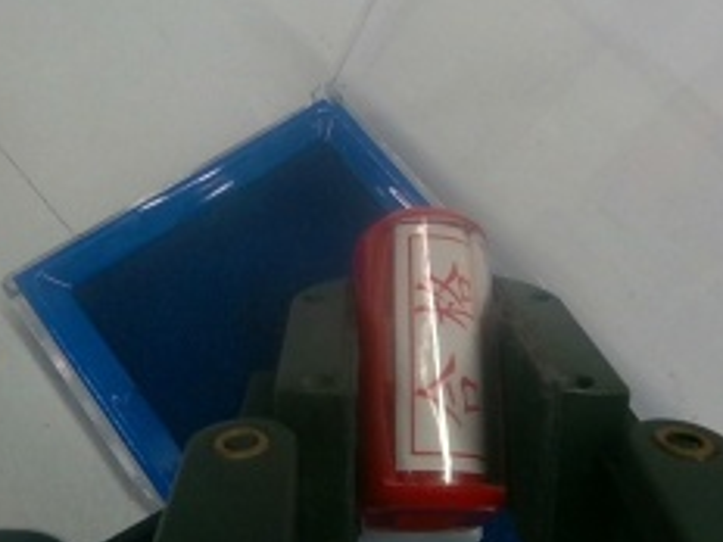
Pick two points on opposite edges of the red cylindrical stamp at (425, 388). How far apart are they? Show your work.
True size ≈ 4.3 cm
Edge pixels: (415, 209), (434, 527)
Apparent size = √((434 − 415)² + (527 − 209)²) = 319 px
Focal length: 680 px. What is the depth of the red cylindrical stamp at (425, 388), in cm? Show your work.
Distance = focal length × true size ÷ apparent size = 680 × 4.3 ÷ 319 = 9.2 cm
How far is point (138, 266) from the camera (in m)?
0.14
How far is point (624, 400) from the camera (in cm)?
7.3
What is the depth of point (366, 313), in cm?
9.5
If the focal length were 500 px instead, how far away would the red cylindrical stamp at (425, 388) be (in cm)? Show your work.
Distance = focal length × true size ÷ apparent size = 500 × 4.3 ÷ 319 = 6.7 cm
